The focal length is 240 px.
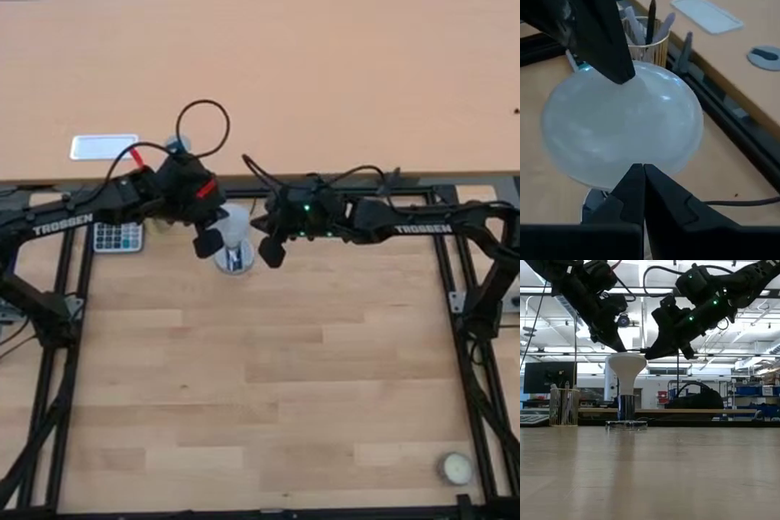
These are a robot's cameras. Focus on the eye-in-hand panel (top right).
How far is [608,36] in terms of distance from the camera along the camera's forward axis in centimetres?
12.5

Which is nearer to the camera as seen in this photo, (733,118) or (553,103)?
(553,103)

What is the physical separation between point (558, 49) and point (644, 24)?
195 mm

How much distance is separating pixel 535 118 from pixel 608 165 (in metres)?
0.270

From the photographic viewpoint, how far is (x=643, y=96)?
0.147 meters

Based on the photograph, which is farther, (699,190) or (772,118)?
(772,118)

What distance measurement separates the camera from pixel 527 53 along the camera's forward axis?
434mm

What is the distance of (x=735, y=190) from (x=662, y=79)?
0.193m

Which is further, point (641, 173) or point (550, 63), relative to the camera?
point (550, 63)

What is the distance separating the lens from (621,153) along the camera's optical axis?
0.135 m

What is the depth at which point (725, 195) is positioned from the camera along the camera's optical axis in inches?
11.33

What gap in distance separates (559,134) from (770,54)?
1.467 ft

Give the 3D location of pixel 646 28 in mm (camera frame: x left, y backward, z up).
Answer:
(6, -348, 145)

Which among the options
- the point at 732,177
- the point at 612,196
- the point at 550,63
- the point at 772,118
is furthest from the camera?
the point at 550,63

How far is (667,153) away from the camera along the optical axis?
0.460 ft

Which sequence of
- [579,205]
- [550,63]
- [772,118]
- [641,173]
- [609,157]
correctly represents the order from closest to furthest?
[641,173] → [609,157] → [579,205] → [772,118] → [550,63]

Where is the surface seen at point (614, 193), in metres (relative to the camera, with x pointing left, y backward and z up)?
(0.011, -0.074, -0.020)

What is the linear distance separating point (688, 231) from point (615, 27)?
0.355 feet

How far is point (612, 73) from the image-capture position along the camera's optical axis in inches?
5.36

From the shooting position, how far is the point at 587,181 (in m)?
0.130

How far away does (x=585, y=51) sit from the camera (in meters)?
0.126

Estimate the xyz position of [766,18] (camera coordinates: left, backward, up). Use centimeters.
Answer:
(-24.7, -55.2, 24.0)
